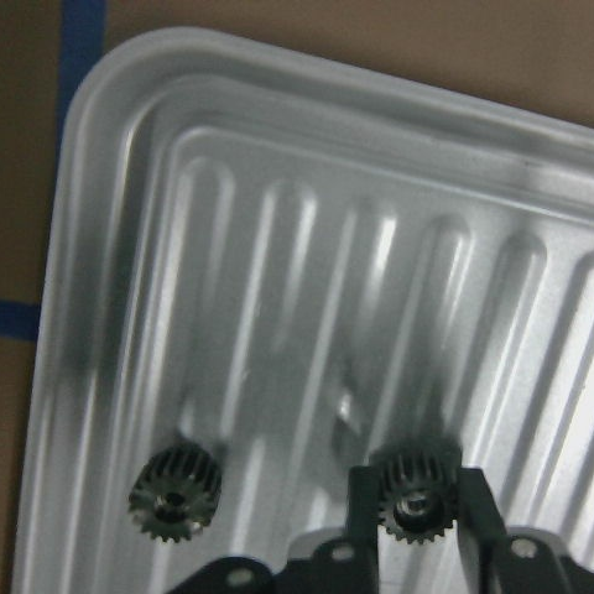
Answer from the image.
So how far away from us is the ribbed metal tray at (317, 260) in this picture in cm?
That's 14.7cm.

Jaw opening for the bearing gear at (175, 495) in cm?
Something like 2.1cm.

How far is the ribbed metal tray at (317, 260) from the bearing gear at (175, 495) in cm?
Just about 7.1cm.

